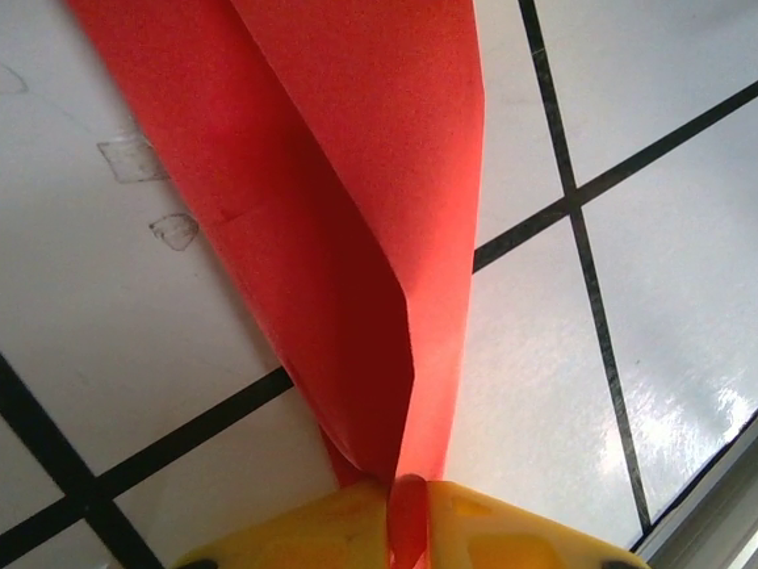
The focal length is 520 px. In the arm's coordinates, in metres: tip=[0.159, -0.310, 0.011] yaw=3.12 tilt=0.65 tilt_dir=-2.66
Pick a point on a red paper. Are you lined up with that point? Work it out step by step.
Red paper: pixel (314, 126)
Going straight down, the gripper lands at: (406, 506)
Error right in the picture: about -0.015 m
Error up in the picture: about 0.064 m
Picture right, in the arm's axes = (cos(yaw), sin(yaw)) = (cos(3.12), sin(3.12)) = (-1.000, 0.022)
Picture up, in the arm's axes = (-sin(yaw), cos(yaw)) = (-0.022, -1.000)
Move = error right * picture right + error up * picture up = -0.015 * (-1.000, 0.022) + 0.064 * (-0.022, -1.000) = (0.014, -0.064) m
Target = tip + move = (0.159, -0.310) + (0.014, -0.064) = (0.173, -0.374) m
Distance to move = sqrt(0.014^2 + (-0.064)^2) = 0.066 m
Lined up (within 0.02 m)? 0.066 >= 0.02, so no
